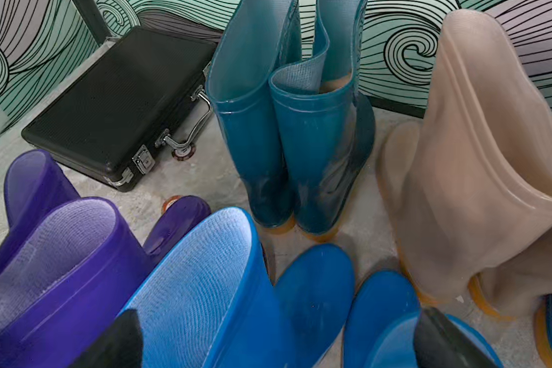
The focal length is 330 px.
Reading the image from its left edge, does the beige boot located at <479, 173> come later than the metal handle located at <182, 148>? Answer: yes
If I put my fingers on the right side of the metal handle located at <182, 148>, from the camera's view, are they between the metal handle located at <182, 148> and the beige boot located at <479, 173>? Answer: yes
